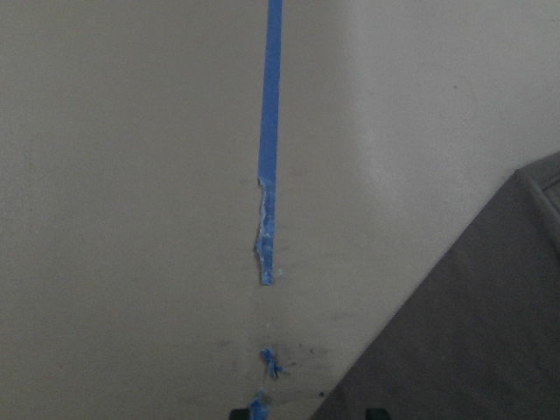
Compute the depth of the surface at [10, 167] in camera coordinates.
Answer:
21.1 cm
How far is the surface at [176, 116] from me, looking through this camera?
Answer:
23.6 cm
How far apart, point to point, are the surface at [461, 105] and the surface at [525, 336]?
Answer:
14.5 cm
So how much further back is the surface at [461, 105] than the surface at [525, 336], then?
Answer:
6.9 cm
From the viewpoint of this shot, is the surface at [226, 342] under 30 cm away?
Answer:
Yes
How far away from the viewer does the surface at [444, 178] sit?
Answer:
23.1 cm
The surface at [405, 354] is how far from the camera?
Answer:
18.3 cm
